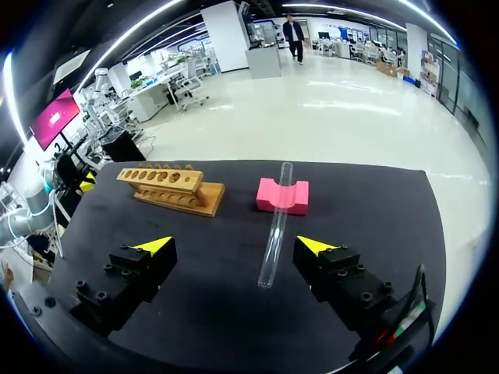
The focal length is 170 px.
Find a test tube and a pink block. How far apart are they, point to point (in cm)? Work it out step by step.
Test tube: pixel (270, 259), depth ~ 21.9 cm
Pink block: pixel (295, 195), depth ~ 23.9 cm
Gap across the image ~ 10.0 cm
Depth gap = 23.9 - 21.9 = 2.0 cm
Total distance = sqrt(gap across the image**2 + depth gap**2) = sqrt(10.0**2 + 2.0**2) = 10.2 cm
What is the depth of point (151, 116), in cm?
330.5
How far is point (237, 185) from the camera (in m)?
0.323
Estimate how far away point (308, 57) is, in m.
3.950
